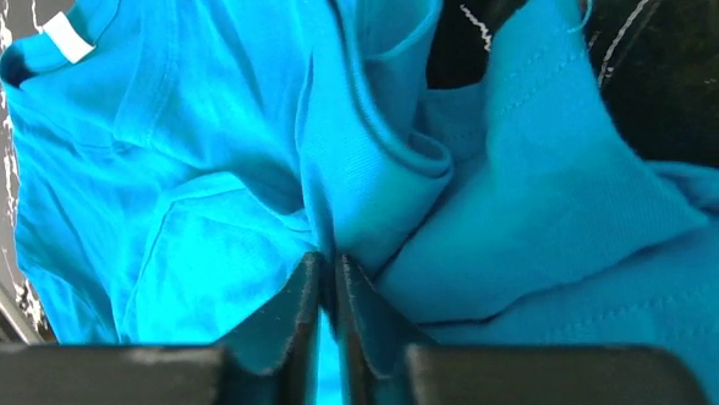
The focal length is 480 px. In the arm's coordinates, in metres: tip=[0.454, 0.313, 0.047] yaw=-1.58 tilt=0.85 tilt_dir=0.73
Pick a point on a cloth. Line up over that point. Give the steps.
Cloth: pixel (239, 131)
Where the gripper would land: (381, 234)
Gap right in the picture ≈ -0.061 m
Gap up in the picture ≈ 0.033 m
Picture right, in the arm's axes = (cos(yaw), sin(yaw)) = (cos(-1.58), sin(-1.58)) = (-0.009, -1.000)
Picture up, in the arm's axes = (-sin(yaw), cos(yaw)) = (1.000, -0.009)
Move = gap right × picture right + gap up × picture up = -0.061 × (-0.009, -1.000) + 0.033 × (1.000, -0.009) = (0.034, 0.061) m
Target = tip + move = (0.454, 0.313) + (0.034, 0.061) = (0.488, 0.374) m
Distance to move = √(0.034² + 0.061²) = 0.070 m
Lined up already (within 0.02 m)? 0.070 ≥ 0.02, so no
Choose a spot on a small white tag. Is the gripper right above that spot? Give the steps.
Small white tag: pixel (73, 48)
Where the gripper would land: (381, 234)
Gap right in the picture ≈ -0.197 m
Gap up in the picture ≈ 0.070 m
Picture right, in the arm's axes = (cos(yaw), sin(yaw)) = (cos(-1.58), sin(-1.58)) = (-0.009, -1.000)
Picture up, in the arm's axes = (-sin(yaw), cos(yaw)) = (1.000, -0.009)
Move = gap right × picture right + gap up × picture up = -0.197 × (-0.009, -1.000) + 0.070 × (1.000, -0.009) = (0.072, 0.196) m
Target = tip + move = (0.454, 0.313) + (0.072, 0.196) = (0.526, 0.509) m
Distance to move = √(0.072² + 0.196²) = 0.209 m
Lined up (within 0.02 m)? 0.209 ≥ 0.02, so no
